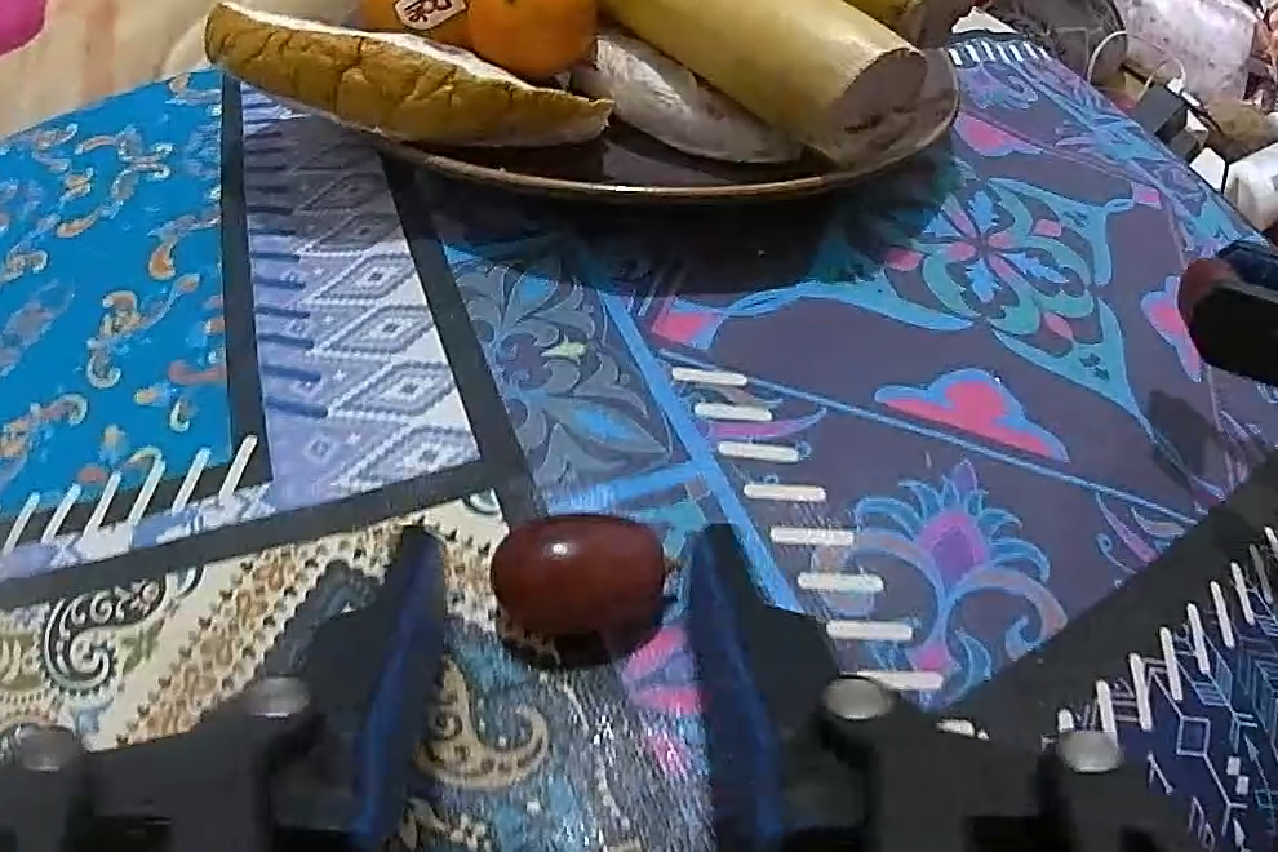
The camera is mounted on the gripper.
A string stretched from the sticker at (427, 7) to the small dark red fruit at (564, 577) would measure 16.2cm.
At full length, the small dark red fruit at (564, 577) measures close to 2.6cm.
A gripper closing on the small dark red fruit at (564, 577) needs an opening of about 1.8cm.
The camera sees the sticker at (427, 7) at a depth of 20.3cm.
